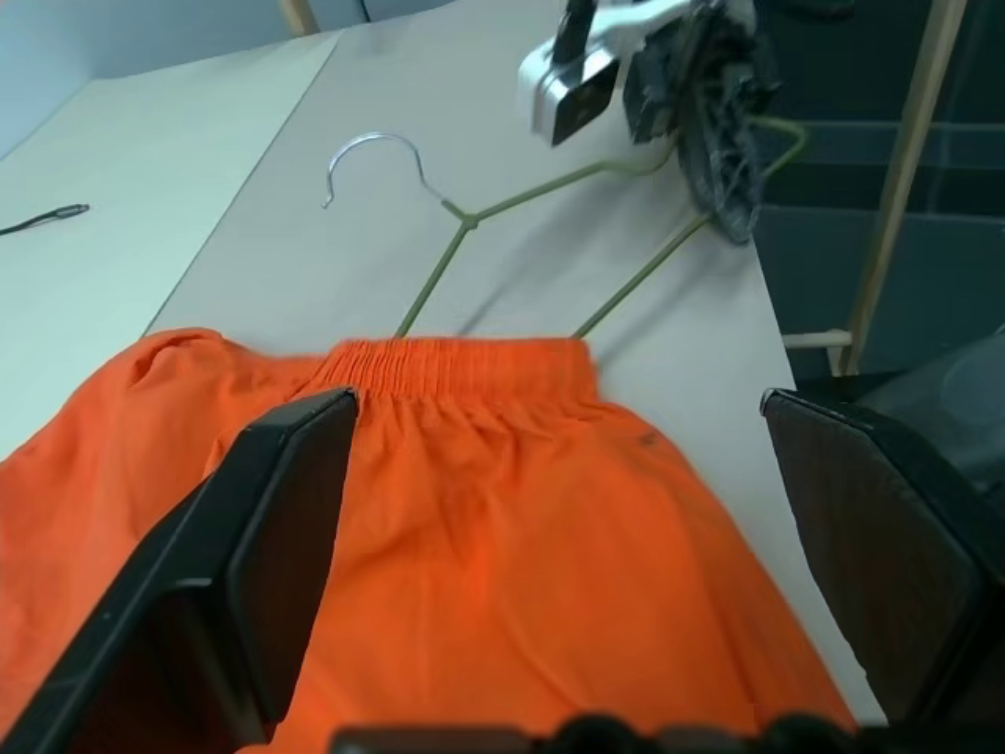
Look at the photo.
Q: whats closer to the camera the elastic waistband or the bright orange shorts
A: bright orange shorts
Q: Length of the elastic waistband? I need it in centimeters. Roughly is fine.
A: 13
